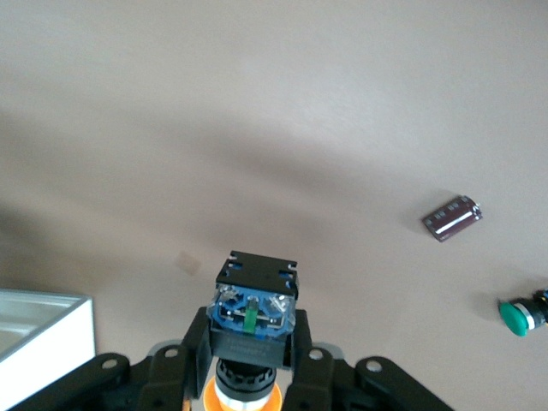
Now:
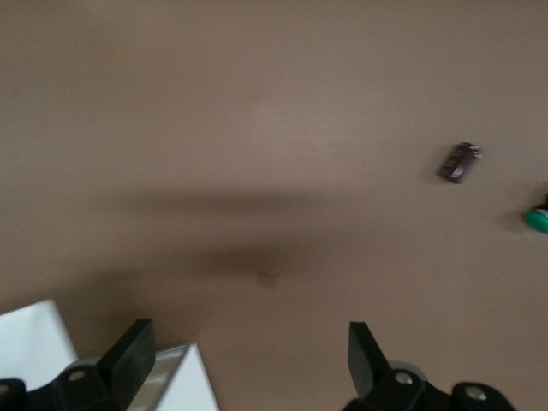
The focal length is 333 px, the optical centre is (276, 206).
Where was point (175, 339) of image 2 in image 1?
[74, 288]
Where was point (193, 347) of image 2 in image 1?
[88, 303]
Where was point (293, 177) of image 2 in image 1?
[254, 162]
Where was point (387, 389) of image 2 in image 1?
on the gripper
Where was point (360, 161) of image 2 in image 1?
[338, 172]
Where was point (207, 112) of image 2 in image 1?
[179, 48]
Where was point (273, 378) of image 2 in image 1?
hidden
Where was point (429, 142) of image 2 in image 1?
[426, 180]
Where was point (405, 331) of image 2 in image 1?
hidden
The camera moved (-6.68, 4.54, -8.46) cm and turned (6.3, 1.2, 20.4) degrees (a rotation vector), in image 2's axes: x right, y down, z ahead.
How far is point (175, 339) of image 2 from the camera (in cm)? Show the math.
Match in image 1: (74, 288)
Lens distortion: small
Without the rotation = (74, 288) rotated by (-6.3, -1.2, -20.4) degrees = (105, 400)
Disparity in x = 105 - 175 = -70 px
Pixels from centre = 105 - 276 = -171 px
Depth = (focal length × move right - pixels from centre × move ahead) / disparity = (333 × (-6.68) - (-171) × (-8.46)) / (-70) = (-2224.44 - 1446.66) / (-70) = -3671.1 / (-70) = 52.4 cm
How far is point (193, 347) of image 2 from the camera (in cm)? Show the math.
Match in image 1: (88, 303)
Lens distortion: small
Without the rotation = (88, 303) rotated by (-6.3, -1.2, -20.4) degrees = (124, 411)
Disparity in x = 124 - 193 = -69 px
Pixels from centre = 124 - 276 = -152 px
Depth = (focal length × move right - pixels from centre × move ahead) / disparity = (333 × (-6.68) - (-152) × (-8.46)) / (-69) = (-2224.44 - 1285.92) / (-69) = -3510.36 / (-69) = 50.9 cm
